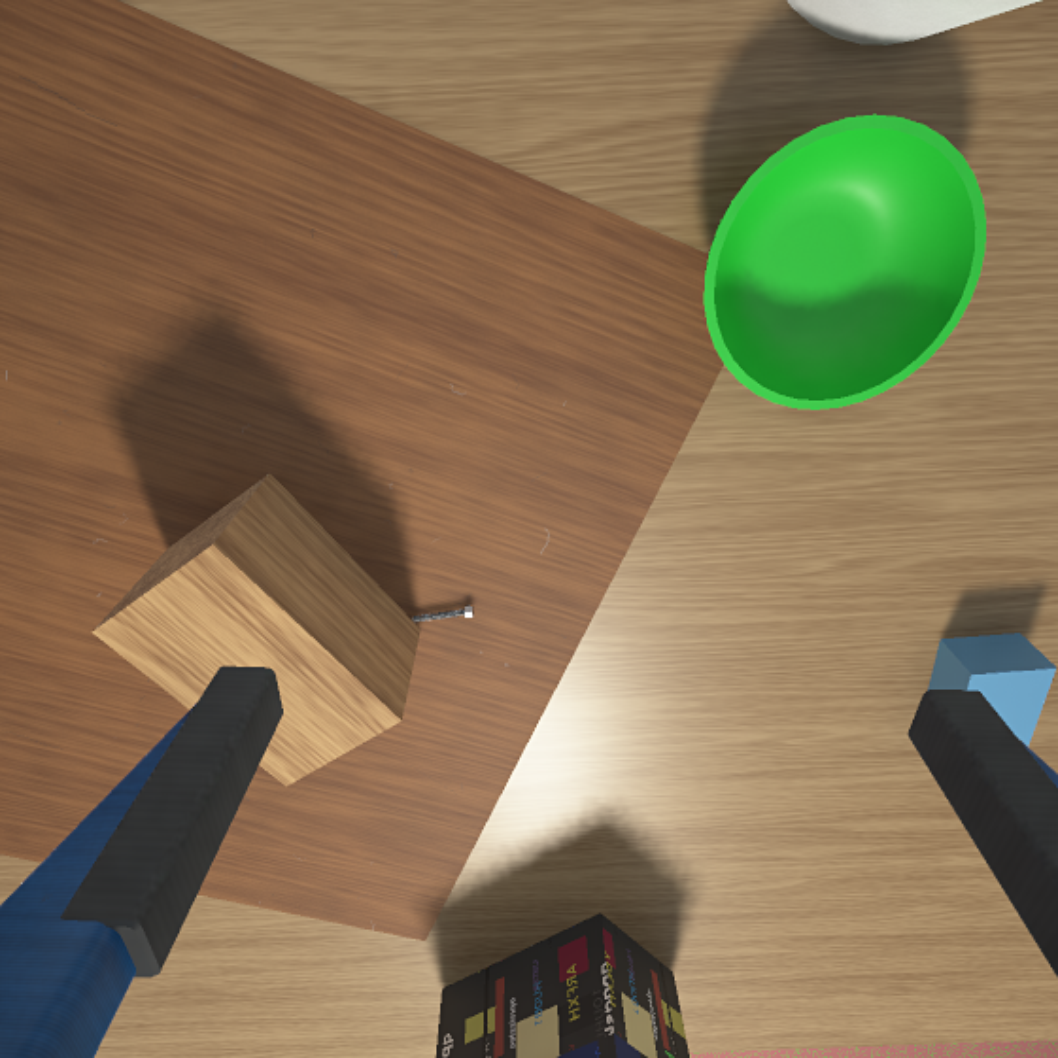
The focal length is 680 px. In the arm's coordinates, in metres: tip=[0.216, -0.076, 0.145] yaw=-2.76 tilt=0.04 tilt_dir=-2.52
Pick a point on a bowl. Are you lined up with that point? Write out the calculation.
Bowl: pixel (845, 261)
Going straight down, the gripper lands at: (552, 406)
Offset right in the picture ≈ 0.092 m
Offset up in the picture ≈ 0.050 m
Picture right, in the arm's axes = (cos(yaw), sin(yaw)) = (cos(-2.76), sin(-2.76)) = (-0.928, -0.372)
Picture up, in the arm's axes = (-sin(yaw), cos(yaw)) = (0.372, -0.928)
Move = offset right * picture right + offset up * picture up = 0.092 * (-0.928, -0.372) + 0.050 * (0.372, -0.928) = (-0.067, -0.081) m
New position = tip + move = (0.216, -0.076) + (-0.067, -0.081) = (0.149, -0.157) m
Distance to move = sqrt((-0.067)^2 + (-0.081)^2) = 0.105 m
Lined up (within 0.02 m)? 0.105 >= 0.02, so no
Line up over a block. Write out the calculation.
Block: pixel (274, 620)
Going straight down, the gripper lands at: (552, 406)
Offset right in the picture ≈ -0.090 m
Offset up in the picture ≈ -0.054 m
Picture right, in the arm's axes = (cos(yaw), sin(yaw)) = (cos(-2.76), sin(-2.76)) = (-0.928, -0.372)
Picture up, in the arm's axes = (-sin(yaw), cos(yaw)) = (0.372, -0.928)
Move = offset right * picture right + offset up * picture up = -0.090 * (-0.928, -0.372) + (-0.054) * (0.372, -0.928) = (0.063, 0.084) m
New position = tip + move = (0.216, -0.076) + (0.063, 0.084) = (0.279, 0.008) m
Distance to move = sqrt(0.063^2 + 0.084^2) = 0.105 m
Lined up before moving (within 0.02 m)? 0.105 >= 0.02, so no
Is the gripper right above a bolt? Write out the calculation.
Bolt: pixel (446, 614)
Going straight down, the gripper lands at: (552, 406)
Offset right in the picture ≈ -0.041 m
Offset up in the picture ≈ -0.088 m
Picture right, in the arm's axes = (cos(yaw), sin(yaw)) = (cos(-2.76), sin(-2.76)) = (-0.928, -0.372)
Picture up, in the arm's axes = (-sin(yaw), cos(yaw)) = (0.372, -0.928)
Move = offset right * picture right + offset up * picture up = -0.041 * (-0.928, -0.372) + (-0.088) * (0.372, -0.928) = (0.005, 0.097) m
New position = tip + move = (0.216, -0.076) + (0.005, 0.097) = (0.221, 0.021) m
Distance to move = sqrt(0.005^2 + 0.097^2) = 0.097 m
Lined up (within 0.02 m)? 0.097 >= 0.02, so no
